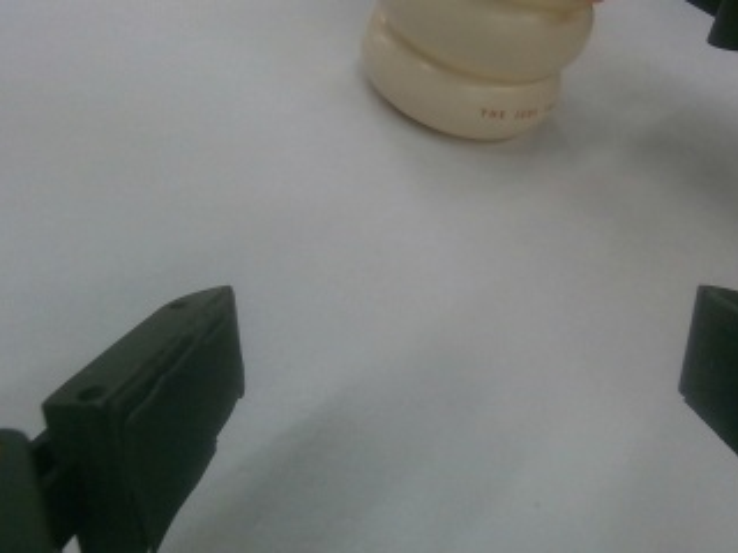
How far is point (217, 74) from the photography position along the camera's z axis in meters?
0.232

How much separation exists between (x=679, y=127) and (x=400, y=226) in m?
0.223

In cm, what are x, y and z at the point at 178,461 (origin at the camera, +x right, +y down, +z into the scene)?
(-2.7, 2.7, 7.5)

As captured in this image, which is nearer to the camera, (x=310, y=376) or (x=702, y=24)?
(x=310, y=376)

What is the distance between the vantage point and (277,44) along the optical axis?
25.9 cm

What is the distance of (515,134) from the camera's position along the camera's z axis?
0.234m

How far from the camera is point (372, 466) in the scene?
133mm

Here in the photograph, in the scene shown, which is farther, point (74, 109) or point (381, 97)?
point (381, 97)

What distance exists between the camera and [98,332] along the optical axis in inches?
5.65

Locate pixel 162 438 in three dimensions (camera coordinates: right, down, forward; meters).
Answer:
(-0.028, 0.022, 0.071)

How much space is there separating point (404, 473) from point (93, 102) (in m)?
0.183

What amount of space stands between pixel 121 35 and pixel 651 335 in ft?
0.861

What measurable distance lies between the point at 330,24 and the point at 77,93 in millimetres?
142

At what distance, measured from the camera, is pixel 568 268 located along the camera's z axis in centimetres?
19.6

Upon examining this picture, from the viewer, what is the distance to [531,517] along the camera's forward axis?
13.2 centimetres

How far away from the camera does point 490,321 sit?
0.563 feet

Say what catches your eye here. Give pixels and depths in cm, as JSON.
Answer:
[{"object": "cup", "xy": [476, 70], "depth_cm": 20.7}]

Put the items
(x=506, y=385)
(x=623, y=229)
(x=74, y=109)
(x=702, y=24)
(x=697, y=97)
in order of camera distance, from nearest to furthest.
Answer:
(x=506, y=385), (x=74, y=109), (x=623, y=229), (x=697, y=97), (x=702, y=24)
